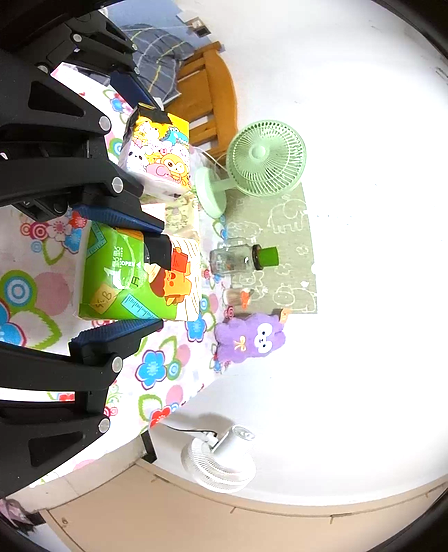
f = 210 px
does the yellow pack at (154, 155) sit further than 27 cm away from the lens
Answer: No
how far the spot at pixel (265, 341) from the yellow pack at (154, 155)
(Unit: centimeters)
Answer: Approximately 57.7 cm
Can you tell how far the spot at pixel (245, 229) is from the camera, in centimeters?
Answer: Approximately 70.8 cm
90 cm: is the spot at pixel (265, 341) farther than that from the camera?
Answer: No
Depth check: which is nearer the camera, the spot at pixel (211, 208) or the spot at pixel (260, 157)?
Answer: The spot at pixel (260, 157)
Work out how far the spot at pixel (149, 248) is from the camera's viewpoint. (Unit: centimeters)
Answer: Approximately 10.7 cm
